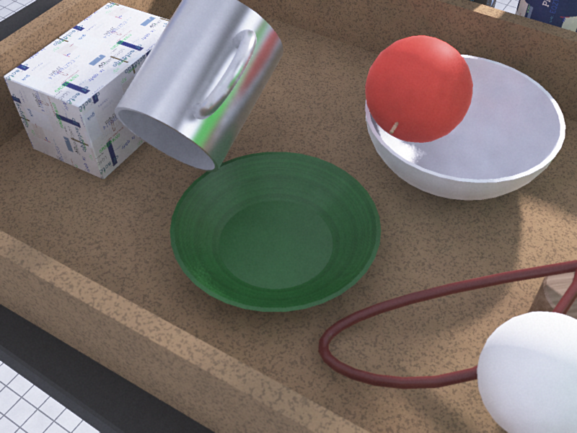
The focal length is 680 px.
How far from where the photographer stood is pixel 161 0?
2.204 feet

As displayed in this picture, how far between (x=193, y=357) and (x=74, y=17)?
0.356m

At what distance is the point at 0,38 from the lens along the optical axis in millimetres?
671

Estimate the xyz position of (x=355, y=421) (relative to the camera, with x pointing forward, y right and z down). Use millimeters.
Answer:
(406, 40, 121)

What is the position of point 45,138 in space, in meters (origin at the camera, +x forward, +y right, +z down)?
(0.539, -0.191, -0.061)

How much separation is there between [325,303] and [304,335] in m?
0.029

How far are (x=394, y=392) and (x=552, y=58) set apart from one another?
315 mm

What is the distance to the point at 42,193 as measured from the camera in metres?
0.529

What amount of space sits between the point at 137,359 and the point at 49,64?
25.2 centimetres

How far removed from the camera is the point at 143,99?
452 millimetres

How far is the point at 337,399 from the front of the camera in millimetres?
416

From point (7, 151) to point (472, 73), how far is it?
15.26 inches

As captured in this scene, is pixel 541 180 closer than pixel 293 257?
No

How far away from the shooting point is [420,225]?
0.508 metres

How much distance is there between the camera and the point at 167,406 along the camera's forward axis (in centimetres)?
41.5

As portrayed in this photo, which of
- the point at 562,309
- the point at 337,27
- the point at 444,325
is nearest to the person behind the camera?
the point at 562,309

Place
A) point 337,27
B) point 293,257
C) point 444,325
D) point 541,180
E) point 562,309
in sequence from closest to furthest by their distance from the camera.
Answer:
point 562,309
point 444,325
point 293,257
point 541,180
point 337,27

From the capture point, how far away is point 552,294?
0.415m

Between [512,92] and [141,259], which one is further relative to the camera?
[512,92]

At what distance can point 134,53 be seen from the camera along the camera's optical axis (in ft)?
1.720

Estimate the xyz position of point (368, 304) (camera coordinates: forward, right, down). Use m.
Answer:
(0.461, 0.054, 0.060)

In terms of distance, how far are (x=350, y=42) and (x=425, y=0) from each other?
0.309ft
